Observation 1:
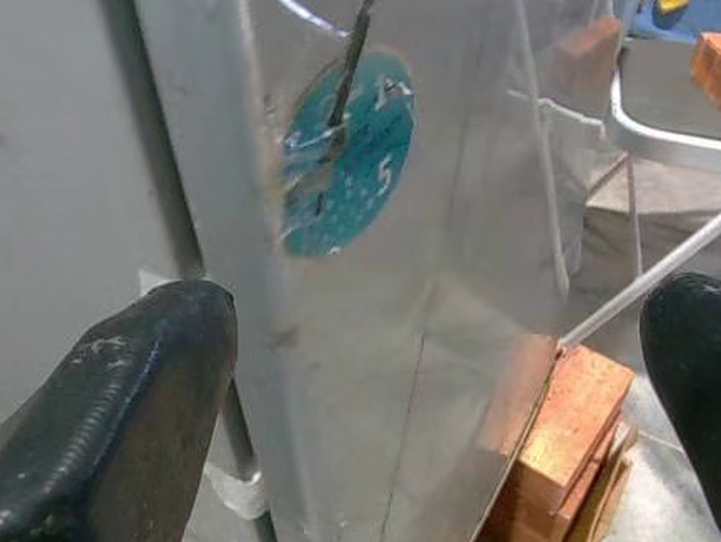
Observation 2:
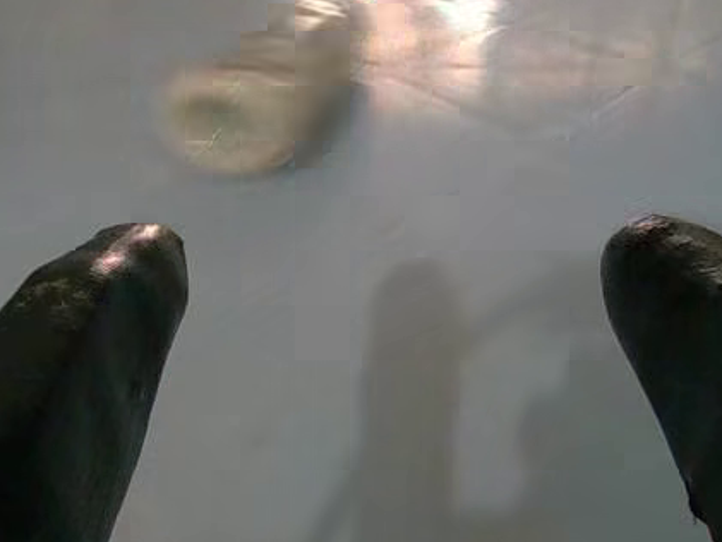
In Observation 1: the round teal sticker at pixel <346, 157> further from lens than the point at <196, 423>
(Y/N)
Y
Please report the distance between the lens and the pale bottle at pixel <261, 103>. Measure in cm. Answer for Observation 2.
24.7 cm
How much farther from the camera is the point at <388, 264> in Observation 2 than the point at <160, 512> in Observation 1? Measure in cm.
15.5 cm
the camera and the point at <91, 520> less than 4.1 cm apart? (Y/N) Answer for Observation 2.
N
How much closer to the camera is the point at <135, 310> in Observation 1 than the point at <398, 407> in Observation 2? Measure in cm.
9.6 cm
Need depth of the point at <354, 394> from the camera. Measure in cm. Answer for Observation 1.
28.9 cm
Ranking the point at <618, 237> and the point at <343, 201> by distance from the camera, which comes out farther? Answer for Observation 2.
the point at <343, 201>
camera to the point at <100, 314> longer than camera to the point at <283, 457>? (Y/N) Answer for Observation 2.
N
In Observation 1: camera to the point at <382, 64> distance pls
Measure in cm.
22.1 cm
